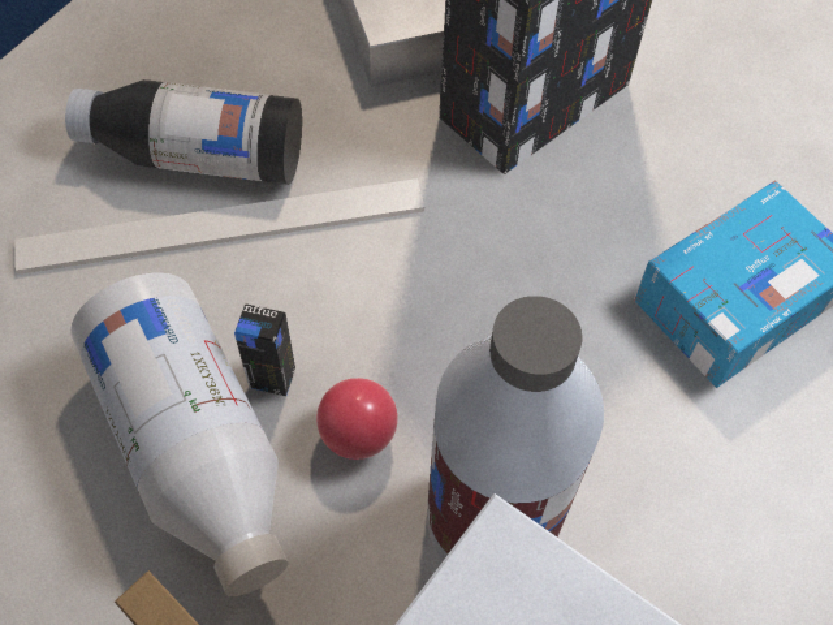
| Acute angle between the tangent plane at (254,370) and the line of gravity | 0 degrees |
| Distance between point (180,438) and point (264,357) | 64 mm |
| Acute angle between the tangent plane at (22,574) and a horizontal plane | 0 degrees |
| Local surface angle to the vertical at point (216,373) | 43 degrees |
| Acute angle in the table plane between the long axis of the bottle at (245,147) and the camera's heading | 84 degrees |
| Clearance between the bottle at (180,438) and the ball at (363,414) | 25 mm |
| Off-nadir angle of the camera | 30 degrees |
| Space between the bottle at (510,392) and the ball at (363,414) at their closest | 28 mm |
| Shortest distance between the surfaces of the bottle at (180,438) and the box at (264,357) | 6 mm |
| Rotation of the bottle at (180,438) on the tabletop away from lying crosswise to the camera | 61 degrees |
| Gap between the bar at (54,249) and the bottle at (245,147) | 8 mm |
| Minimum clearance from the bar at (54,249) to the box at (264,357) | 78 mm |
